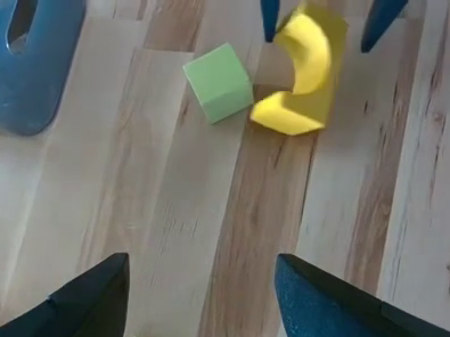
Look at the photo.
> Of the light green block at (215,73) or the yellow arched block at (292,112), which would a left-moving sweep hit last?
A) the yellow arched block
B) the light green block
B
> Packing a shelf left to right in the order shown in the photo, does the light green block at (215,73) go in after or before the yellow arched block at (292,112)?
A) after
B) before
B
